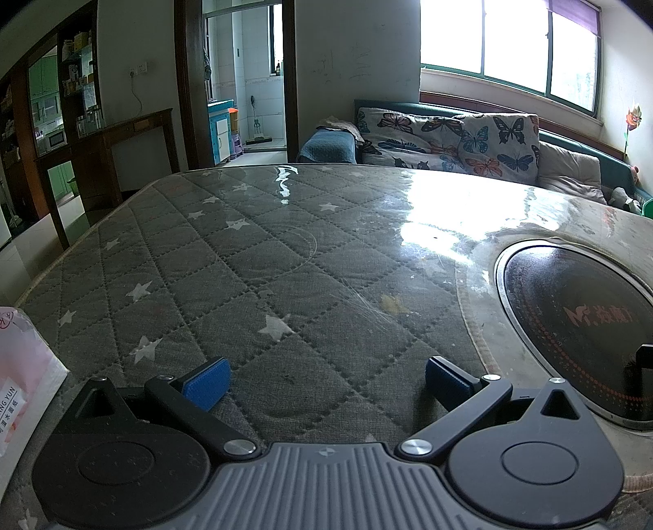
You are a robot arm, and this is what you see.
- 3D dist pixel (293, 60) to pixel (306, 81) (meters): 0.18
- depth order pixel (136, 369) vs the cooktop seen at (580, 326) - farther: cooktop seen at (580, 326)
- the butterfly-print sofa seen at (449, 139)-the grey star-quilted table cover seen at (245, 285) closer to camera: grey star-quilted table cover
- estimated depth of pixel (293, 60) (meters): 1.47
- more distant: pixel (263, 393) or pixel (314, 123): pixel (314, 123)
